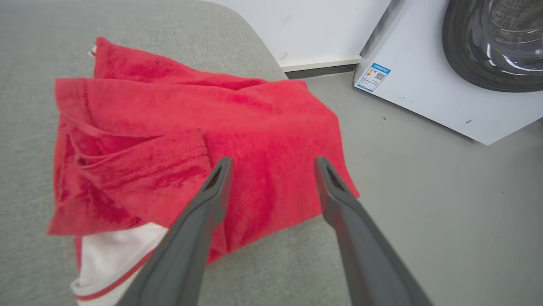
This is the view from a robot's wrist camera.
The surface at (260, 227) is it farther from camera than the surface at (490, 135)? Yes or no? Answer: No
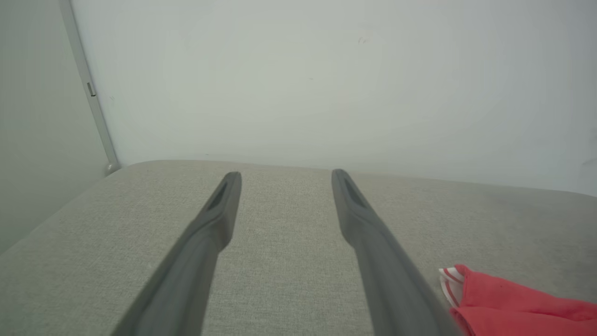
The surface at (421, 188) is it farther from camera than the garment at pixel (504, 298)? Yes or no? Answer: Yes
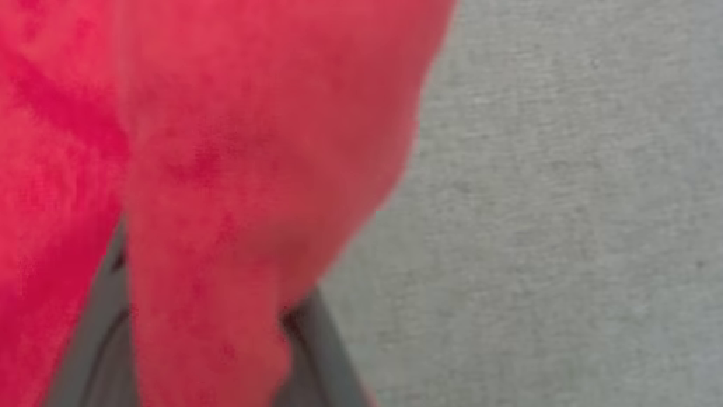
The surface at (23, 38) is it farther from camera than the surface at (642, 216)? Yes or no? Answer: No
